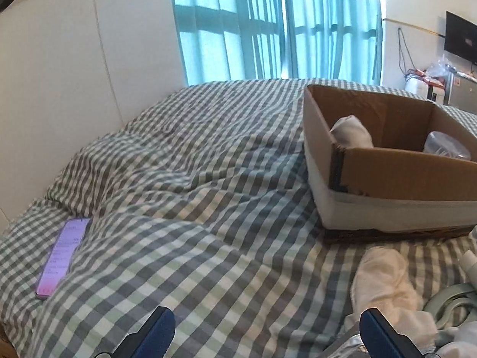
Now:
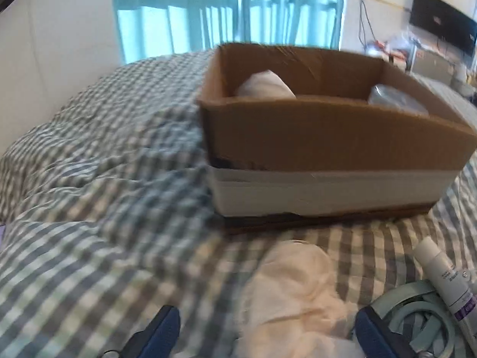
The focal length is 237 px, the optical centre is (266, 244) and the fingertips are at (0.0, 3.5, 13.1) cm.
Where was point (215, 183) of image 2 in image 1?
[328, 203]
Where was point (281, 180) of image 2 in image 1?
[375, 205]
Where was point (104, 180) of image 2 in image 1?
[208, 190]
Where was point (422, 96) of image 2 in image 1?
[466, 140]
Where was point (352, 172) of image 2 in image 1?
[420, 202]
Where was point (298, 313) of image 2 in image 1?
[391, 294]
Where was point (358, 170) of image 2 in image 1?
[424, 201]
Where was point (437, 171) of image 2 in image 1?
[476, 202]
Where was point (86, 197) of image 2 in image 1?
[194, 202]
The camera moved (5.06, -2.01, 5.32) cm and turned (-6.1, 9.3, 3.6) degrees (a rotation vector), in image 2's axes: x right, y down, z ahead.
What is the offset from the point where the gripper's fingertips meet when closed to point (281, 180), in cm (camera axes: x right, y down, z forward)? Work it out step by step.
Same point in image 1: (375, 205)
Lens distortion: too large to triangulate
Estimated depth ≈ 13.8 cm
Right of the camera = (x - centre x) · depth / focal length = (281 - 266) · 13.8 / 237 = 0.9 cm
Down from the camera = (y - centre y) · depth / focal length = (180 - 244) · 13.8 / 237 = -3.7 cm
Offset = (right, down, depth) - fingertips = (0.9, -3.7, 13.8) - (0.0, 3.5, 13.1) = (0.9, -7.2, 0.7) cm
If I closed now, would that point be between the fingertips? no
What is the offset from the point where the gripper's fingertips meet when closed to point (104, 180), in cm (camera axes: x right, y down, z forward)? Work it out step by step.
Same point in image 1: (208, 190)
Lens distortion: too large to triangulate
Estimated depth ≈ 19.1 cm
Right of the camera ≈ -16.4 cm
Down from the camera ≈ -6.4 cm
Offset = (right, down, depth) - fingertips = (-16.4, -6.4, 19.1) - (0.0, 3.5, 13.1) = (-16.4, -9.9, 6.0) cm
If I closed now, would that point be between the fingertips? no
